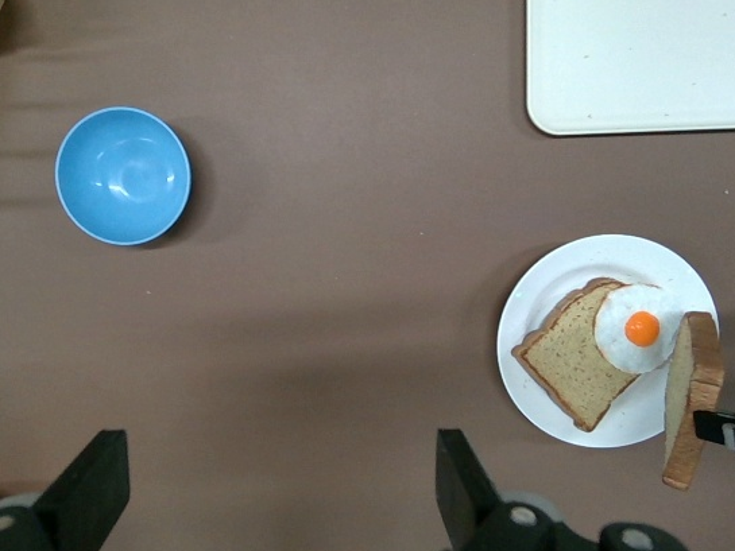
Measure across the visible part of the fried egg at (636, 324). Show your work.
Real size ≈ 8.9 cm
Opposite edges: (624, 371), (647, 285)
Size in the image = √((647 - 624)² + (371 - 285)²) = 89 px
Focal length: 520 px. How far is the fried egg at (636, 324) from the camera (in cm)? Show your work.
Depth = focal length · real size / size in the image = 520 · 8.9 / 89 = 52.0 cm
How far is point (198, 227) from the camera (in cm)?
56.0
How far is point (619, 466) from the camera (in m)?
0.566
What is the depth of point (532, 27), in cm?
52.7
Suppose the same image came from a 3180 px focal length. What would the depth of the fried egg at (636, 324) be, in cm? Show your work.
Depth = focal length · real size / size in the image = 3180 · 8.9 / 89 = 318.0 cm
